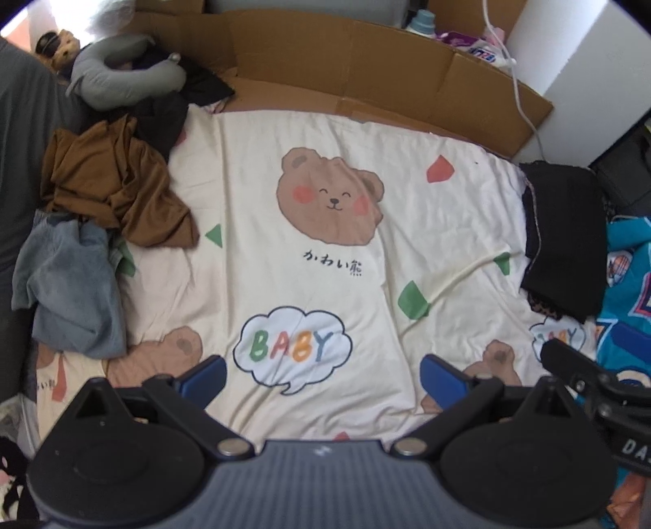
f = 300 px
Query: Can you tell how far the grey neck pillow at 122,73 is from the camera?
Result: 37.5 centimeters or so.
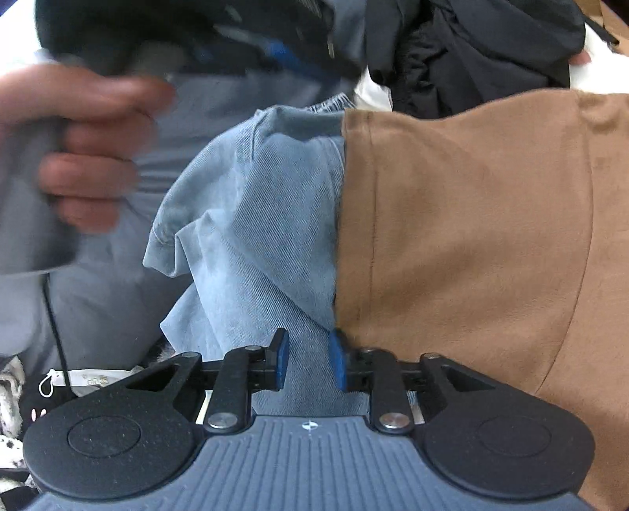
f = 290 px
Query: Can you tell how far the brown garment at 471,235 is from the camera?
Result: 14.1 centimeters or so.
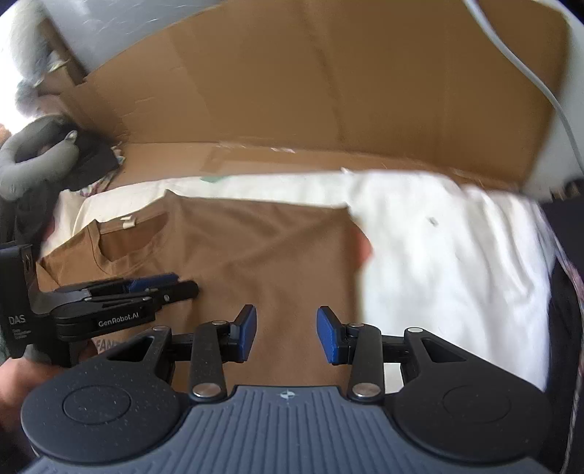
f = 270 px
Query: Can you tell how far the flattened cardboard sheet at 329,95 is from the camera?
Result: 24.9 centimeters or so.
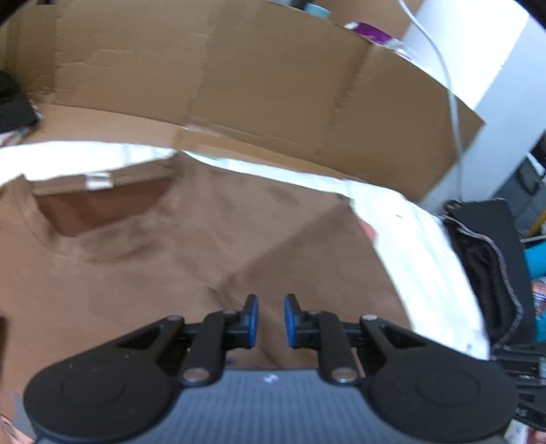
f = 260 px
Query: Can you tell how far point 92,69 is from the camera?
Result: 25.5 centimeters or so.
